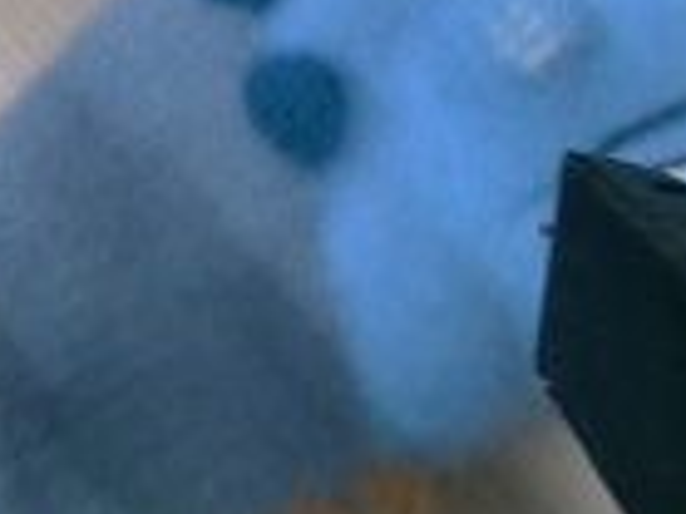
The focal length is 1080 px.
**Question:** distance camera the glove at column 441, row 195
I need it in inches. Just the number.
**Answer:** 5

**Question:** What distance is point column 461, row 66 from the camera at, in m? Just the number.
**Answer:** 0.14

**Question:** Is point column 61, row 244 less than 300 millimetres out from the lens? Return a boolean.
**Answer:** true

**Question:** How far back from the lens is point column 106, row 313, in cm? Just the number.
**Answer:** 13

